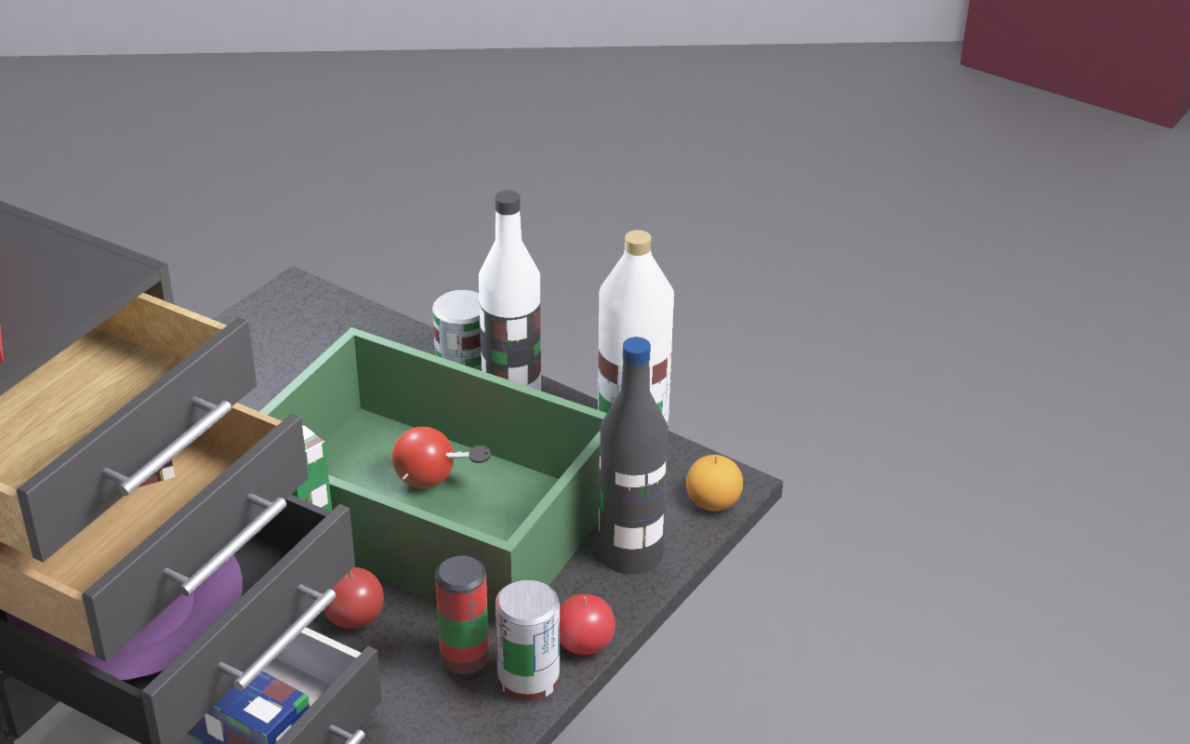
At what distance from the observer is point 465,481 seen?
219.5 cm

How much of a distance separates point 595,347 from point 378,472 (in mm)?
1661

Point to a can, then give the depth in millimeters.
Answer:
[527, 640], 1855 millimeters

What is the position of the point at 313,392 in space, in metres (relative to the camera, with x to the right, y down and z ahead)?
(-0.343, 0.025, 2.189)

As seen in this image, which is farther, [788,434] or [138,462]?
[788,434]

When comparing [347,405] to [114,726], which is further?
[347,405]

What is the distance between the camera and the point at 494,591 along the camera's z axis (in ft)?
6.48

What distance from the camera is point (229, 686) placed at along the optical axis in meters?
1.65

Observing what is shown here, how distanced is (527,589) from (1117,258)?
8.635ft

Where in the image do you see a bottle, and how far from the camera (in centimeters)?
(510, 301), 220.2 centimeters

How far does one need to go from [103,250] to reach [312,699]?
521 millimetres

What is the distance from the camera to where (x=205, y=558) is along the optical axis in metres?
1.64

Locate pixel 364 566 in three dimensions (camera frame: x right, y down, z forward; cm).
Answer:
(-26.4, 22.4, 206.4)

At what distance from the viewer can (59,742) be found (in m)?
1.85

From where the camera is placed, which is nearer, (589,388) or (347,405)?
(347,405)

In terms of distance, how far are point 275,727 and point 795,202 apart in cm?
276.3

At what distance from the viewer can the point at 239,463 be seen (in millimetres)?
1650

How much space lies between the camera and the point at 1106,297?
4.00 m

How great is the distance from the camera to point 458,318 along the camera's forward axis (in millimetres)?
2283
